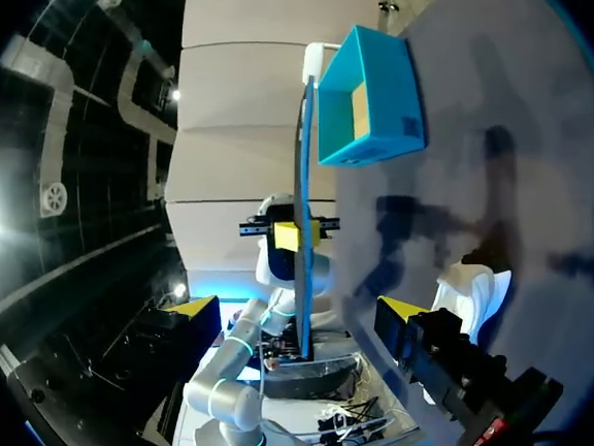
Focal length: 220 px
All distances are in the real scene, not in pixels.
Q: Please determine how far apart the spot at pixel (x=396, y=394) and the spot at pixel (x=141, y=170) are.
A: 576 centimetres
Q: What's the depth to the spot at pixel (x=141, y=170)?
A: 416 centimetres
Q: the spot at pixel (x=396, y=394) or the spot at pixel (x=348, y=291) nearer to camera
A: the spot at pixel (x=396, y=394)
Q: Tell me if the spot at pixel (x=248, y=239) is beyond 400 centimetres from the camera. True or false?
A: false
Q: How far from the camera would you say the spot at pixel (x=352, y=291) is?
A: 79 centimetres
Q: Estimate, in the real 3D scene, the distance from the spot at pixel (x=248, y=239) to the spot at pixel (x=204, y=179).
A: 63 centimetres
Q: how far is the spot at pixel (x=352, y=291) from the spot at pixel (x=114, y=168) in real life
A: 487 centimetres
